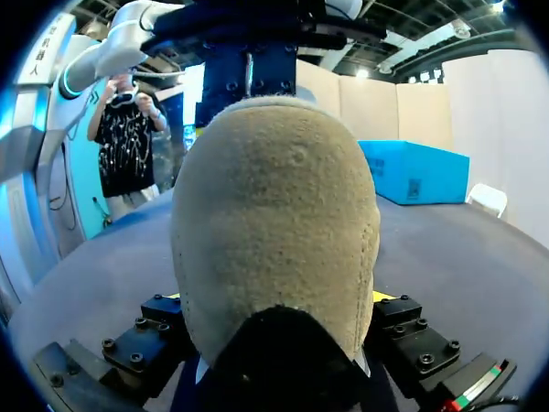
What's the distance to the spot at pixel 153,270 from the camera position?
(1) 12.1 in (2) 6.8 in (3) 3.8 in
2

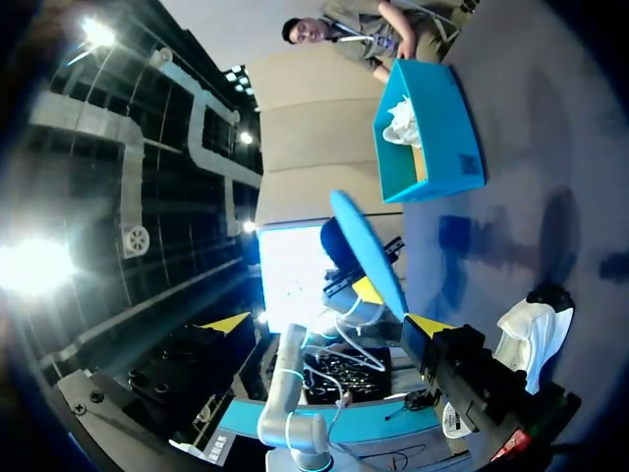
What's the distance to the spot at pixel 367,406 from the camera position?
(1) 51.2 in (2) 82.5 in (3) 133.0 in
2

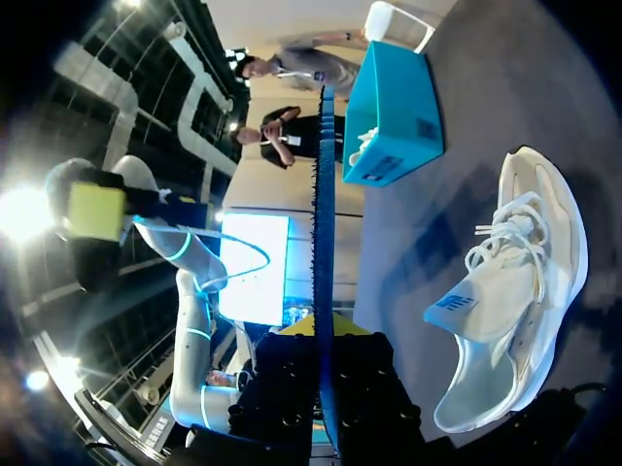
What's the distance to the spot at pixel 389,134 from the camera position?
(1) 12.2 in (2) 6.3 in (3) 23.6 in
1

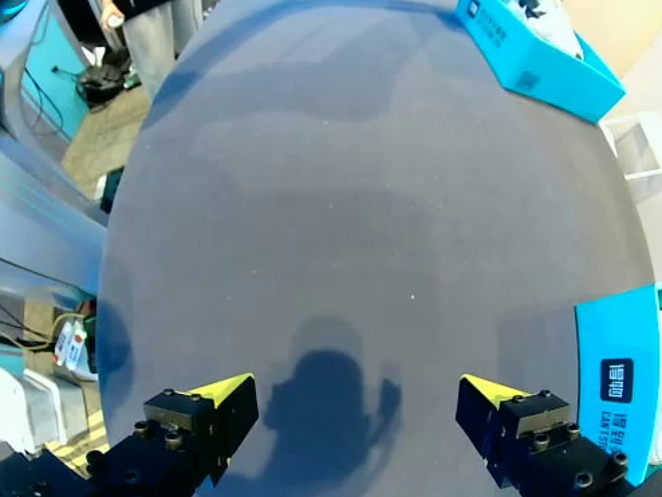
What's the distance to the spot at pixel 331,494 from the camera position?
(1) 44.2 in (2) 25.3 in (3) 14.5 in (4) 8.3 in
4

